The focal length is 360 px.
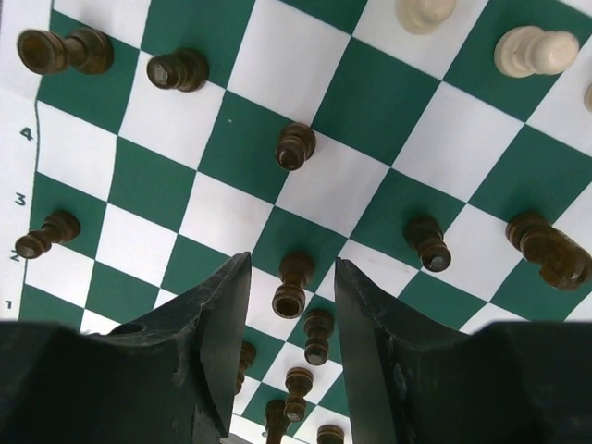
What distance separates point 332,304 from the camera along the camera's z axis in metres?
0.184

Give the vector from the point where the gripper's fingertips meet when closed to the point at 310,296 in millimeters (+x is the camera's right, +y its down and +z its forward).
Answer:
(9, 20, 33)

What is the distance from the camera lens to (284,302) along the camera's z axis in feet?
0.497

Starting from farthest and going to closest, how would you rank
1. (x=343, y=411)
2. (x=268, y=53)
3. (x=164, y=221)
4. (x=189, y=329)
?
(x=343, y=411) > (x=164, y=221) > (x=268, y=53) > (x=189, y=329)

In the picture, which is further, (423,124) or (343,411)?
(343,411)

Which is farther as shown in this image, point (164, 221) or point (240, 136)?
point (164, 221)

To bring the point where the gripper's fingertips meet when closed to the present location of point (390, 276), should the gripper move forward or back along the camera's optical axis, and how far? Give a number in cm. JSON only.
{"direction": "forward", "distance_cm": 2.2}

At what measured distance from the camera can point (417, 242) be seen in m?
0.149

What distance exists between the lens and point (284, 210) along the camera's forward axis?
16.3 centimetres

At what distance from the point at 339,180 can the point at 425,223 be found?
1.59 inches

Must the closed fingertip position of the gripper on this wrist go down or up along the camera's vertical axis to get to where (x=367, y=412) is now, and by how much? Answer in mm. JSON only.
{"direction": "down", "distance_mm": 25}

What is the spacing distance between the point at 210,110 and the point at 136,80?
3.2 centimetres

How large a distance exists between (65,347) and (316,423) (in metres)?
0.222

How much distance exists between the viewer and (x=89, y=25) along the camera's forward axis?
14.0 cm

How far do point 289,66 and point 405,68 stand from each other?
4.3 cm

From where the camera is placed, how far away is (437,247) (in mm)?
137

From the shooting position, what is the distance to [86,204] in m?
0.176

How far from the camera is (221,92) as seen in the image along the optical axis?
5.70 inches

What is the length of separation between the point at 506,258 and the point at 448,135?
6.4 cm

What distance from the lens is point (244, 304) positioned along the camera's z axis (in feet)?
0.445

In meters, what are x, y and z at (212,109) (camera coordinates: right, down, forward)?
(-0.035, -0.046, 0.148)

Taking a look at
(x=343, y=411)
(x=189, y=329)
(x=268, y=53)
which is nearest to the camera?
(x=189, y=329)

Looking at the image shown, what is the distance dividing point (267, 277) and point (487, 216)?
10.4 cm

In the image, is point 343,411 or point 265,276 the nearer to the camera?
point 265,276

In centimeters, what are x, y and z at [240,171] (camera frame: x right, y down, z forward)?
(-2.5, -2.2, 15.8)

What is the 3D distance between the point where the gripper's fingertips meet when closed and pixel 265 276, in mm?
35

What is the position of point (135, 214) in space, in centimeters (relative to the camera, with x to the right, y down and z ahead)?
(-7.8, -0.4, 17.4)
